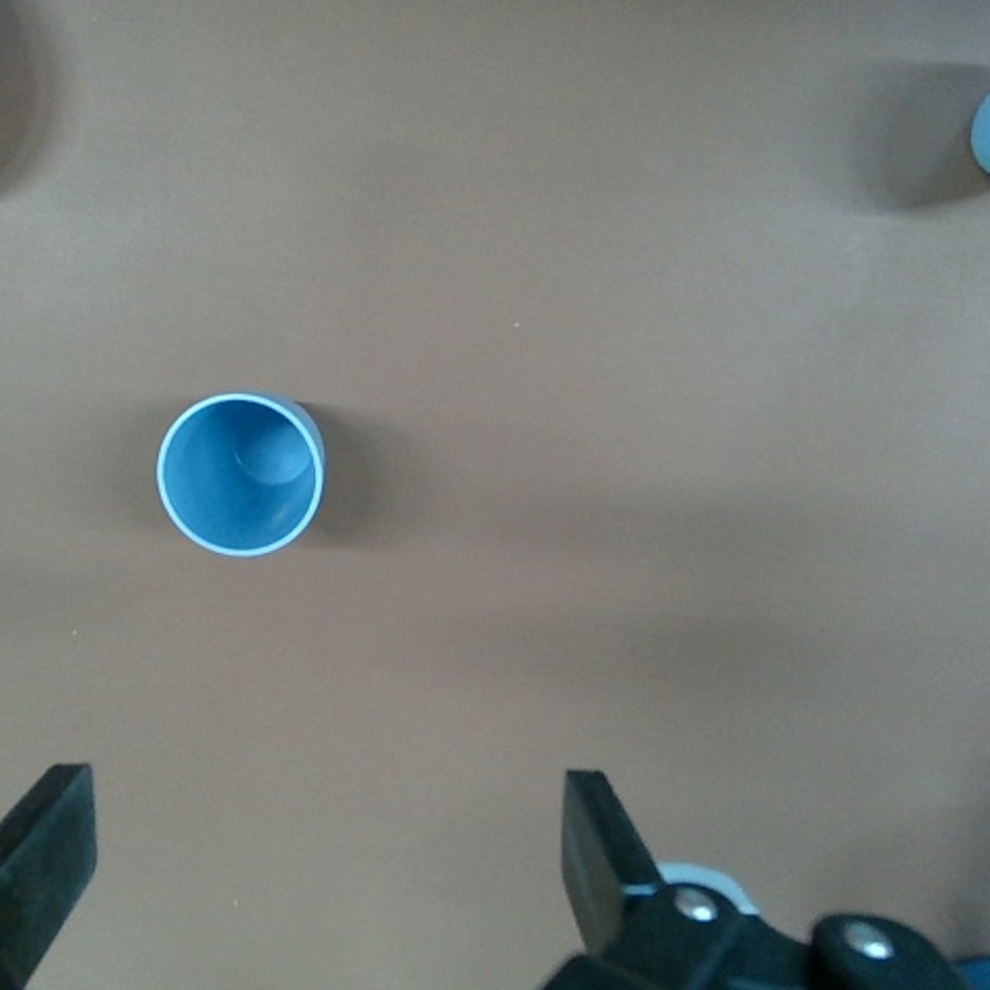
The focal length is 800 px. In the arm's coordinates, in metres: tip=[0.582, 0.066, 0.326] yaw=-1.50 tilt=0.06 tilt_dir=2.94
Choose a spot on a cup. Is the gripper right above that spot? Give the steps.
Cup: at (244, 452)
Going straight down, the gripper lands at: (375, 499)
Error right in the image ≈ -0.079 m
Error up in the image ≈ 0.030 m
Image right, in the arm's axes = (cos(yaw), sin(yaw)) = (cos(-1.50), sin(-1.50)) = (0.071, -0.997)
Image up, in the arm's axes = (-sin(yaw), cos(yaw)) = (0.997, 0.071)
Move = error right × image right + error up × image up = -0.079 × (0.071, -0.997) + 0.030 × (0.997, 0.071) = (0.024, 0.081) m
New position = tip + move = (0.582, 0.066) + (0.024, 0.081) = (0.606, 0.147) m
Distance to move = √(0.024² + 0.081²) = 0.084 m
Lined up (within 0.02 m)? 0.084 ≥ 0.02, so no
